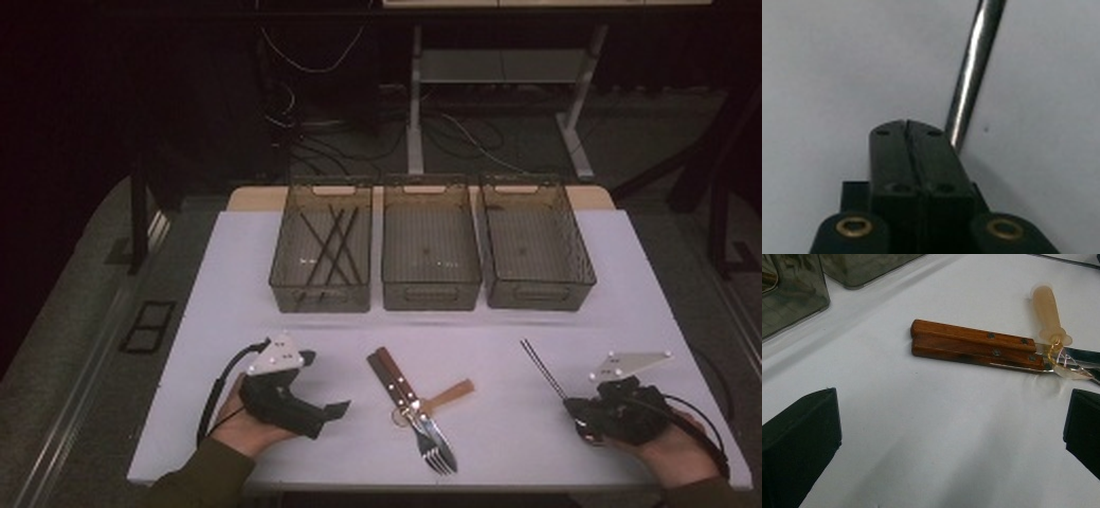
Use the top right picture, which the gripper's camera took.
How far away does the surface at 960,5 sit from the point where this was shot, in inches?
5.2 in

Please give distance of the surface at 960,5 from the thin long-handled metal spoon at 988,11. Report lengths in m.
0.008 m

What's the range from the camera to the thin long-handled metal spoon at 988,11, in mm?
133 mm

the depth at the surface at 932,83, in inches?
4.9 in

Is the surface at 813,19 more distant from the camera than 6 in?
no

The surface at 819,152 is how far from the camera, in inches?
4.5 in

